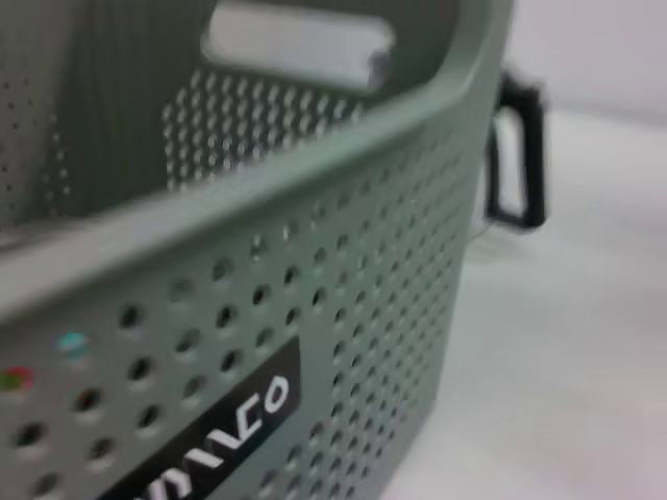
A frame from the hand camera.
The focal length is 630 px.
### How much more remote from the camera is the point at <458, 390> than the bin wall @ <344, 314>? Tell me briefly.
Roughly 5.8 inches.

### The point at <623, 420> or the point at <510, 307>: which one is nearer the camera? Answer in a sentence.
It's the point at <623, 420>.

### the depth at the point at <45, 31>? Answer in a sentence.
It's 12.8 inches away.

